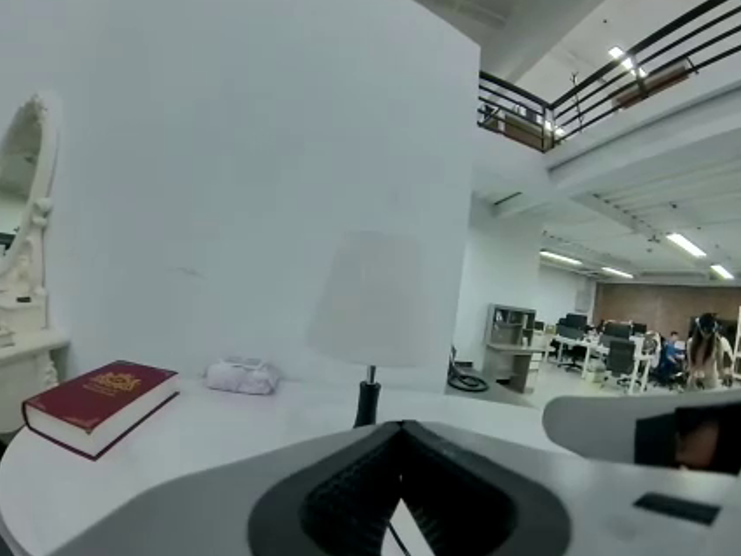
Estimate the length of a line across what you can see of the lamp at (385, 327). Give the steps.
Physical size ≈ 16.5 cm
Opposite edges: (309, 331), (428, 325)
Apparent size = sqrt((428 - 309)^2 + (331 - 325)^2) = 119 px
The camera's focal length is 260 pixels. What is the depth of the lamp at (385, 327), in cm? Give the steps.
Depth = focal length * physical size / apparent size = 260 * 16.5 / 119 = 36.1 cm
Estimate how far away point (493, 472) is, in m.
0.062
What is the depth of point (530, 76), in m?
3.146
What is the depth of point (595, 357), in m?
4.039
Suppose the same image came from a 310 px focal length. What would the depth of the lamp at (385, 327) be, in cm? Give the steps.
Depth = focal length * physical size / apparent size = 310 * 16.5 / 119 = 43.0 cm
